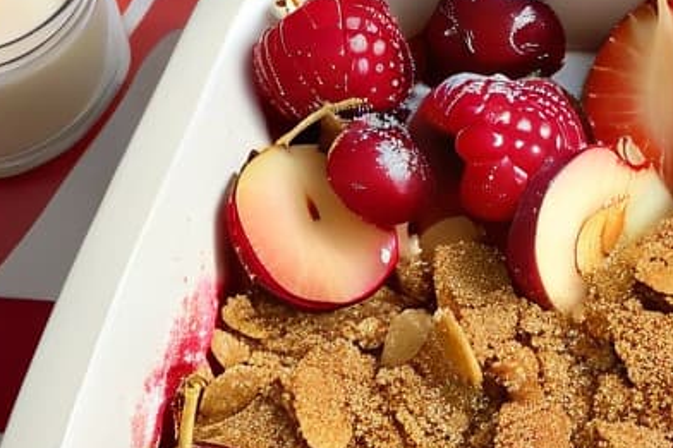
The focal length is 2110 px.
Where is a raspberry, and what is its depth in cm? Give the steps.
Location: (502, 136)
Edge pixels: (423, 119), (586, 133)
Apparent size = √((586 - 423)² + (133 - 119)²) = 164 px
True size ≈ 2.9 cm
Distance = focal length × true size / apparent size = 2110 × 2.9 / 164 = 37.3 cm
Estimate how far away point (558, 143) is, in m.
0.380
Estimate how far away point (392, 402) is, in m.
0.361
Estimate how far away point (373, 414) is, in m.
0.360
